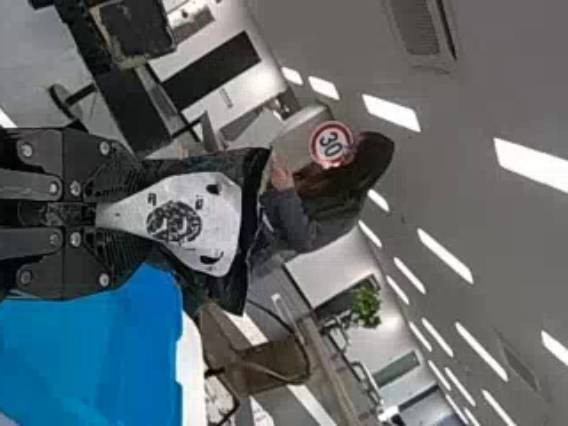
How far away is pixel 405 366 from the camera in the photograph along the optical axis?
8.90 meters

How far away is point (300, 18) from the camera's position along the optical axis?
18.438 ft

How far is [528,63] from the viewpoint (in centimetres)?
228.1

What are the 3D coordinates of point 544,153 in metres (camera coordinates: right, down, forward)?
(1.719, -0.395, 2.586)

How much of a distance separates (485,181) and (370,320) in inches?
229.37

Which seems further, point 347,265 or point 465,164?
point 347,265

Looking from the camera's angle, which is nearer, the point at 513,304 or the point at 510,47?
the point at 510,47

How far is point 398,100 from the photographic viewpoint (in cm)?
417.8

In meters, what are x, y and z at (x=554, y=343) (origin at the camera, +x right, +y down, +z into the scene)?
(2.737, 1.324, 3.963)

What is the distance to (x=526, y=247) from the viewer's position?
353.2 cm

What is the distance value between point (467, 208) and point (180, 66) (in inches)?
269.18

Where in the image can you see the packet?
[201, 220]

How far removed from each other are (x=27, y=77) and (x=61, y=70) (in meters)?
0.72

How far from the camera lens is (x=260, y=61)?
8.61 metres

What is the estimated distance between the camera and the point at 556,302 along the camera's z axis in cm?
358.3

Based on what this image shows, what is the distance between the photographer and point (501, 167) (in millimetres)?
3162

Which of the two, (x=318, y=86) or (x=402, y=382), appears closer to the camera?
(x=318, y=86)

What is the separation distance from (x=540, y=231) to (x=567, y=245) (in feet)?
0.81
